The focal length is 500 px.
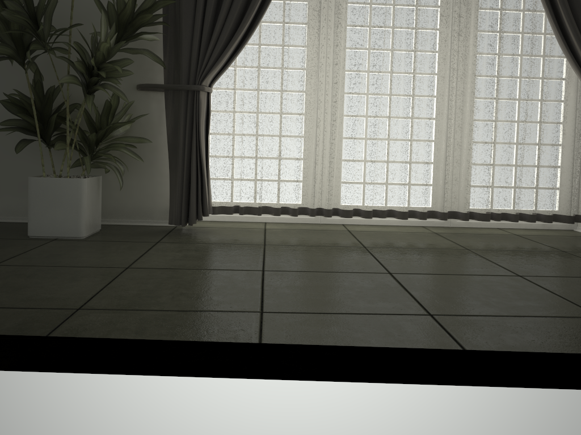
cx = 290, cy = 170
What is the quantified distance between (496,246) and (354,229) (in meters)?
0.95

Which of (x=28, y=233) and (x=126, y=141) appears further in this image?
(x=126, y=141)

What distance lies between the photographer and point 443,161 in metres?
3.49

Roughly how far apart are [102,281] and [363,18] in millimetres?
2391

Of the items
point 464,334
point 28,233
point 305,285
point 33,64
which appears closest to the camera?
point 464,334

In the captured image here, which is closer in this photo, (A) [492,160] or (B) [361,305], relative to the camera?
(B) [361,305]

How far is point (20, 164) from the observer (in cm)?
345

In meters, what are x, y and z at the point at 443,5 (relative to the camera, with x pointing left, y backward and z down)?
(-1.07, -3.49, -1.15)

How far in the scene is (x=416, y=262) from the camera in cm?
256

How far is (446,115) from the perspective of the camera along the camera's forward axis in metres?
3.49

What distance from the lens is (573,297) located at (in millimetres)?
2018

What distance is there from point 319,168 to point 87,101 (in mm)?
1561

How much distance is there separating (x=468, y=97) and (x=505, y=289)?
177 centimetres

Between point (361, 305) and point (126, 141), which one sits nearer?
point (361, 305)

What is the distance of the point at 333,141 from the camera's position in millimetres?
3439

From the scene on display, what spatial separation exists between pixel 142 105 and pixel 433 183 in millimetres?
2118

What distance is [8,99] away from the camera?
3093 mm

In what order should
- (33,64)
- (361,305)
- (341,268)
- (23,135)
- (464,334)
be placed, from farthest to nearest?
(23,135) → (33,64) → (341,268) → (361,305) → (464,334)

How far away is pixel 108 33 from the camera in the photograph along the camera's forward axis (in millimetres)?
2829

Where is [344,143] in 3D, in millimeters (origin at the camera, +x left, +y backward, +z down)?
(-372, -3475, -189)

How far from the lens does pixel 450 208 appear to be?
141 inches

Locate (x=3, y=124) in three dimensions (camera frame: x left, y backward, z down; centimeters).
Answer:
(171, -299, -27)

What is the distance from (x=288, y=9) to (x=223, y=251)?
171 centimetres
